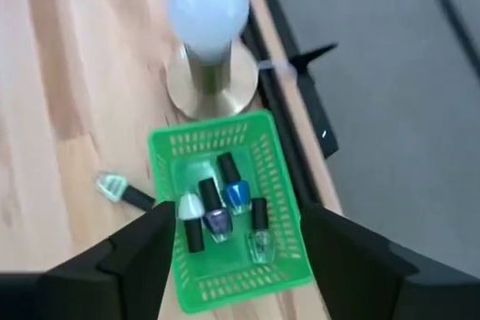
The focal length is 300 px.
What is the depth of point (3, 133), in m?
0.308
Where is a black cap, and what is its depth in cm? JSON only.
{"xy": [231, 177], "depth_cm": 30.2}
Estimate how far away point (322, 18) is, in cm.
148.4
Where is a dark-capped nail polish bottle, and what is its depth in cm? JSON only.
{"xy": [217, 216], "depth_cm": 28.7}
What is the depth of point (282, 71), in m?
0.339
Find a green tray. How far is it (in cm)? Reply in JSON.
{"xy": [219, 277], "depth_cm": 28.7}
